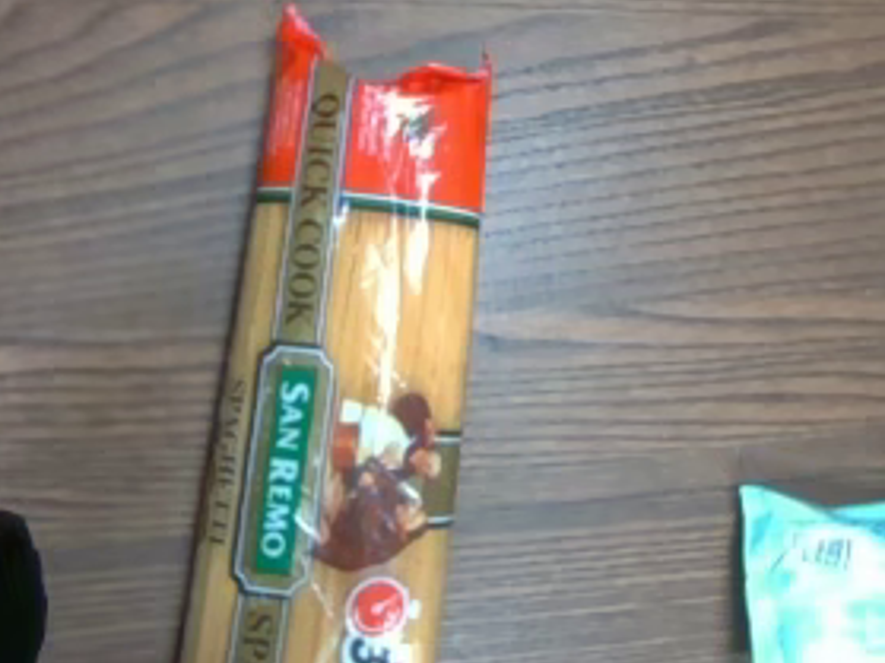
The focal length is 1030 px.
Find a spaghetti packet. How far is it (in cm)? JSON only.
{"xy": [312, 629], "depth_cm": 32.8}
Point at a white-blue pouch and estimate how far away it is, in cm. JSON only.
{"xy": [867, 629], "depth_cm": 39.7}
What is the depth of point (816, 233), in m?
0.437
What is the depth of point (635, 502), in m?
0.399
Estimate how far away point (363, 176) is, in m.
0.359
